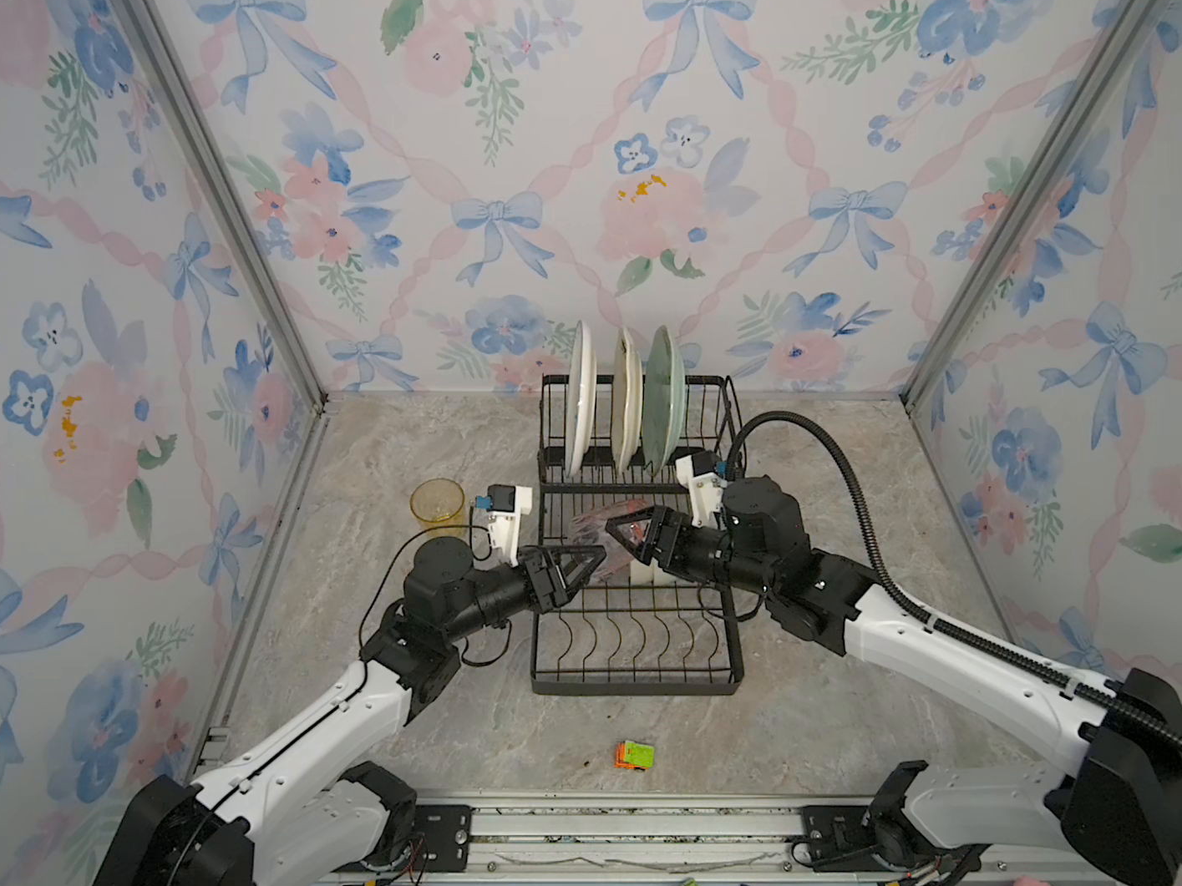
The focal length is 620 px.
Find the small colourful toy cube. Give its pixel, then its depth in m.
(628, 754), 0.791 m
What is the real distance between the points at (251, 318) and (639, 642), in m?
0.83
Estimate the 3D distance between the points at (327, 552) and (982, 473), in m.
1.10
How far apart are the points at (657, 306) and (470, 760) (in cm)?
78.2
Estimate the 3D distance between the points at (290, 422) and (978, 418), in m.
1.25
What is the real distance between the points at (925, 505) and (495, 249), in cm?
84.7
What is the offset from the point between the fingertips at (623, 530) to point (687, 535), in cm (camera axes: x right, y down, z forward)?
6.4, -0.4, -8.2
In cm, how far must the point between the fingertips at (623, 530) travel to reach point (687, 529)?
10.4
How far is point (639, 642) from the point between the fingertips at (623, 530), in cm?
22.8
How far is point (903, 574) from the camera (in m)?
0.99
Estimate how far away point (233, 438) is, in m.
0.98
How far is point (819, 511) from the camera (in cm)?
106.7
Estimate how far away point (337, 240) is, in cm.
100.9
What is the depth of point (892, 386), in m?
1.26
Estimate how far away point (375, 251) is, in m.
1.03
